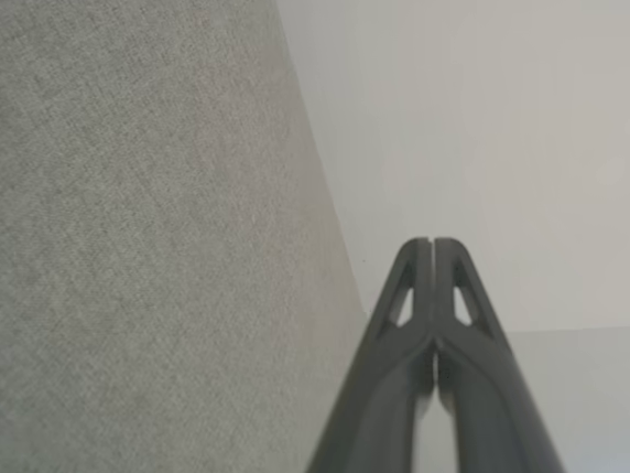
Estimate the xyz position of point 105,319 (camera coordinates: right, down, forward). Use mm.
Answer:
(-70, 27, 209)

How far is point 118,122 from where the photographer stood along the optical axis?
0.704 feet

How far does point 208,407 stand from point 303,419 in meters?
0.099

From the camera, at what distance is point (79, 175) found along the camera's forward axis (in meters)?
0.199

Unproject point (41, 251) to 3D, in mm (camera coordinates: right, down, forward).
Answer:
(-81, 4, 186)

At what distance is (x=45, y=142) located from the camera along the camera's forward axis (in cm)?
18.6

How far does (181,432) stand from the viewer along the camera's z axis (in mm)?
243

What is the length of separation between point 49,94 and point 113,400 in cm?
10.5

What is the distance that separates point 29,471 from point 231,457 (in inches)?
4.20

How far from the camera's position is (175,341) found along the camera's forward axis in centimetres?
24.1

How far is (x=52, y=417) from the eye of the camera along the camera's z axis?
19.0cm

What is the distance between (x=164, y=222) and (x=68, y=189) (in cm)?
4.8

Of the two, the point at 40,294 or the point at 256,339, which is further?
the point at 256,339

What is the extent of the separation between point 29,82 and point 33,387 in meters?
0.091

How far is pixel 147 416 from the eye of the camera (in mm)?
226

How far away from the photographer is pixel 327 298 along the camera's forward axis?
40.2 cm

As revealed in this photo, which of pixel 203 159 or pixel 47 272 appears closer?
pixel 47 272

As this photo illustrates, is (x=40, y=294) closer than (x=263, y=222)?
Yes

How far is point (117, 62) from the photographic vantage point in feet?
0.706

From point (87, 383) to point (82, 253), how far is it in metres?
0.042

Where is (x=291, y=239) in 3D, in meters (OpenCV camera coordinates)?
(-0.013, 0.001, 0.348)
